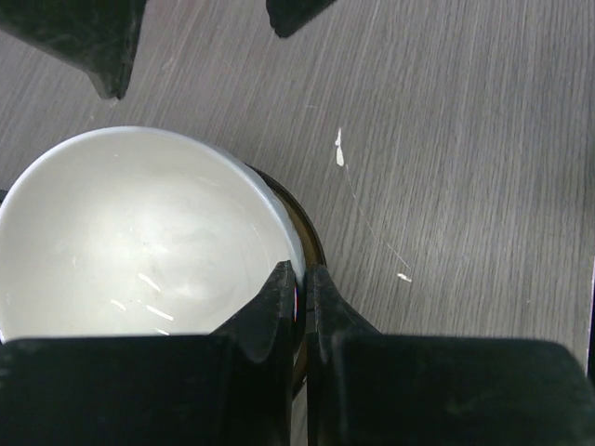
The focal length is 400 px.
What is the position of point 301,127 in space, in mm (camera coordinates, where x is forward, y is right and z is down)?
(261, 3, -62)

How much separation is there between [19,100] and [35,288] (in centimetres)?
22.1

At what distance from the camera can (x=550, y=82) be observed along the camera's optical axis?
24.6 cm

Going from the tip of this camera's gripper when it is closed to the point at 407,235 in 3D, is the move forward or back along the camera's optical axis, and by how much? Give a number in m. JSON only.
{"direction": "forward", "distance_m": 0.080}

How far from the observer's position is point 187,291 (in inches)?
6.25

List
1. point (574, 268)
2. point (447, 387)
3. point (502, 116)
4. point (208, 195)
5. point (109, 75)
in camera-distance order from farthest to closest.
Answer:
point (502, 116), point (574, 268), point (208, 195), point (109, 75), point (447, 387)

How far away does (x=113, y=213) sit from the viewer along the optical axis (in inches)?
6.30

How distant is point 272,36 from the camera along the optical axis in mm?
288

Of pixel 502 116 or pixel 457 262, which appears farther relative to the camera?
pixel 502 116

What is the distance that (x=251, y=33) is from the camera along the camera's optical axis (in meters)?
0.292

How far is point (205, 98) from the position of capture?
28.0cm

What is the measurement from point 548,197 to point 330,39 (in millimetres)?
175

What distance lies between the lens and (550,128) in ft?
0.777

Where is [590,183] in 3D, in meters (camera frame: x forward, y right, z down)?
(0.223, 0.167, -0.023)

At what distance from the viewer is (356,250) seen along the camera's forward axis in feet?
0.757

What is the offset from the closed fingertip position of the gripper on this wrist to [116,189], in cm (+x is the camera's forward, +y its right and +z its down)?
(0.7, -7.0, -3.2)

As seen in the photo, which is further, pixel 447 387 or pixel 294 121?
pixel 294 121

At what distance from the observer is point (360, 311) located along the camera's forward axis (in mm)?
220

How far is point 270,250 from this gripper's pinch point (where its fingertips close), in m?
0.014

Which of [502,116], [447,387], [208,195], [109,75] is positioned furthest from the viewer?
[502,116]

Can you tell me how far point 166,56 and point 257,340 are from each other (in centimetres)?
27.8

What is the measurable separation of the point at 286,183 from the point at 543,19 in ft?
0.668

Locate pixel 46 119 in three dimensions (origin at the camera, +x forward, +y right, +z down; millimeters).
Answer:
(294, -183, -76)

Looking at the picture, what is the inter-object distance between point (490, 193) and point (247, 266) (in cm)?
15.4

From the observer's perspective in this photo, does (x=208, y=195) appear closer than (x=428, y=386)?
No

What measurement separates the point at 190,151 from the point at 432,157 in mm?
160

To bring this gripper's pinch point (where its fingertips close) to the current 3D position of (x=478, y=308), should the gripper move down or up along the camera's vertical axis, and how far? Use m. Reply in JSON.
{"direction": "down", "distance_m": 0.027}
